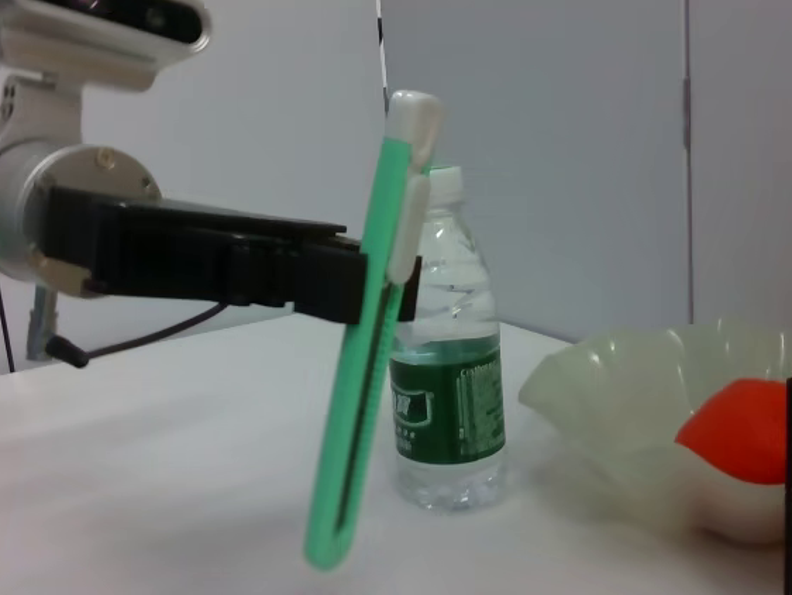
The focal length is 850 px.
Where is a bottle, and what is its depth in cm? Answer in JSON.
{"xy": [446, 356], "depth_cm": 42.2}
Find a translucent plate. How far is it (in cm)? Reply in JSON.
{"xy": [620, 391], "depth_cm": 51.4}
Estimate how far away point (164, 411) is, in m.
0.64
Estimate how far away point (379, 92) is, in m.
0.91
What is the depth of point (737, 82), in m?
0.54
